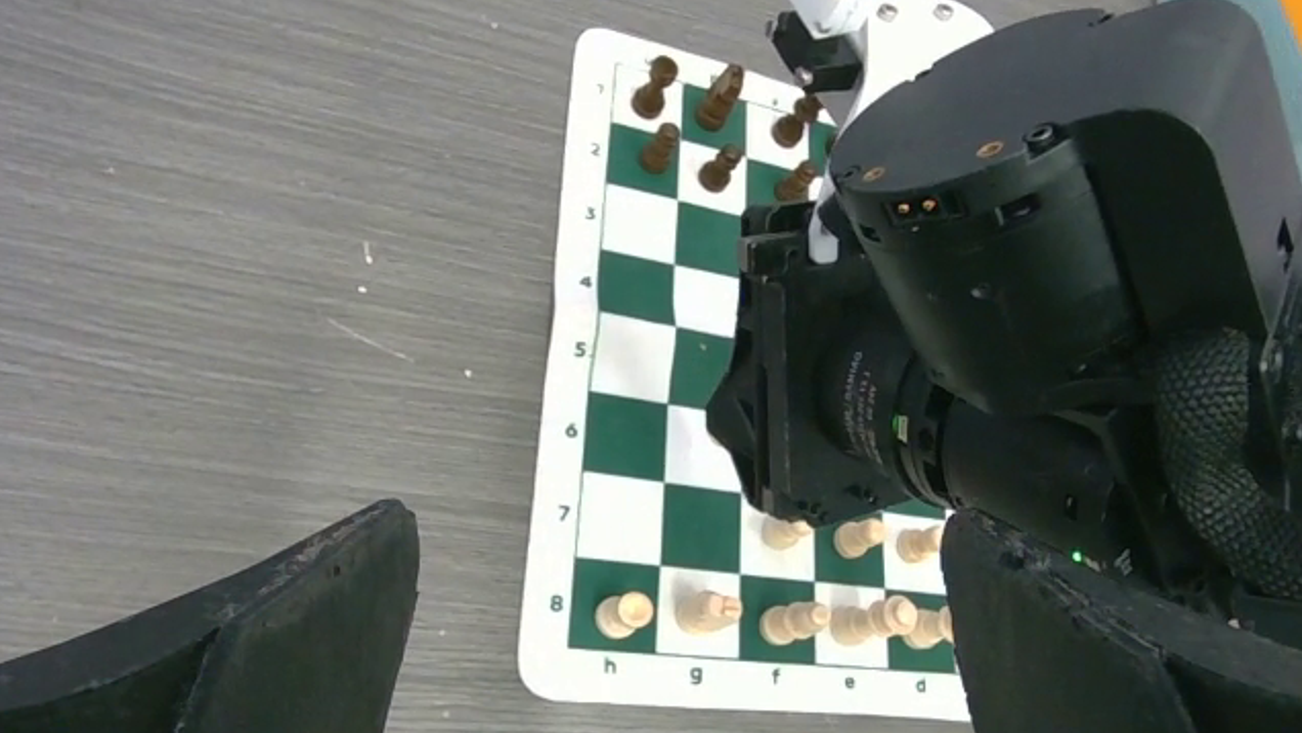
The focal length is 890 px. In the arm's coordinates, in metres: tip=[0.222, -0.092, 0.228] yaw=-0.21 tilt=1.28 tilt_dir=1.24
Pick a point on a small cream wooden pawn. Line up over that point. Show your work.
Small cream wooden pawn: pixel (629, 611)
Spot straight below the gripper: (472, 668)
Error right in the image: about 0.052 m
Error up in the image: about 0.020 m
Image right, in the arm's axes = (cos(yaw), sin(yaw)) = (cos(-0.21), sin(-0.21)) = (0.978, -0.208)
Image up, in the arm's axes = (-sin(yaw), cos(yaw)) = (0.208, 0.978)
Move = error right * image right + error up * image up = 0.052 * (0.978, -0.208) + 0.020 * (0.208, 0.978) = (0.055, 0.009) m
Target = tip + move = (0.222, -0.092) + (0.055, 0.009) = (0.277, -0.083) m
Distance to move = sqrt(0.055^2 + 0.009^2) = 0.056 m
Already lined up (within 0.02 m)? 0.056 >= 0.02, so no
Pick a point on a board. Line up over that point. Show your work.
Board: pixel (645, 523)
Spot straight below the gripper: (472, 668)
Error right in the image: about 0.067 m
Error up in the image: about 0.063 m
Image right, in the arm's axes = (cos(yaw), sin(yaw)) = (cos(-0.21), sin(-0.21)) = (0.978, -0.208)
Image up, in the arm's axes = (-sin(yaw), cos(yaw)) = (0.208, 0.978)
Move = error right * image right + error up * image up = 0.067 * (0.978, -0.208) + 0.063 * (0.208, 0.978) = (0.079, 0.048) m
Target = tip + move = (0.222, -0.092) + (0.079, 0.048) = (0.301, -0.044) m
Distance to move = sqrt(0.079^2 + 0.048^2) = 0.092 m
Already lined up (within 0.02 m)? 0.092 >= 0.02, so no
